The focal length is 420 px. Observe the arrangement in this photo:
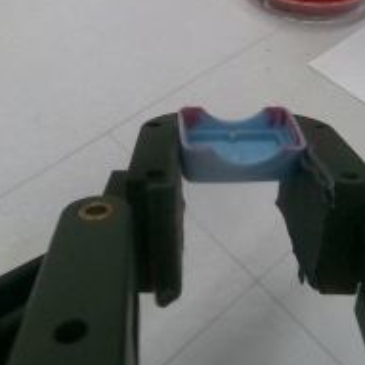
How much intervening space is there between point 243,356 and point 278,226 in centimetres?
4.9

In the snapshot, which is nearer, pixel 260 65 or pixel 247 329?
pixel 247 329

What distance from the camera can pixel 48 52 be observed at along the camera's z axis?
219mm

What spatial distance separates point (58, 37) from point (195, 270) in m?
0.152

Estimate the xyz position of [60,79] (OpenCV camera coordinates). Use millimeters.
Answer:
(-60, -51, 207)

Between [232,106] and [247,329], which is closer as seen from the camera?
[247,329]

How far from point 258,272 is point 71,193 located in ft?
0.261

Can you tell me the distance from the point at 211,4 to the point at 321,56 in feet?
0.238

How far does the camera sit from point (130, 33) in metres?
0.226

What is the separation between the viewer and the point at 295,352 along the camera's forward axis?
12.9cm

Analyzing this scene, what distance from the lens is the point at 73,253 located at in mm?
68

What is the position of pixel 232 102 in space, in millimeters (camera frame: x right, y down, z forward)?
(24, -37, 194)

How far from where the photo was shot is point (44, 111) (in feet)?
0.639

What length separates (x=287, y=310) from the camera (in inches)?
5.40

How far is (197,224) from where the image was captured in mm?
158

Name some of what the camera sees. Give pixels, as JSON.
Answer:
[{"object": "small blue cap", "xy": [239, 146]}]

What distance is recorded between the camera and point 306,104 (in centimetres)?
19.1

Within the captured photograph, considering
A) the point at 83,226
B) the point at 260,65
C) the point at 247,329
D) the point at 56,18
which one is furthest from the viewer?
the point at 56,18
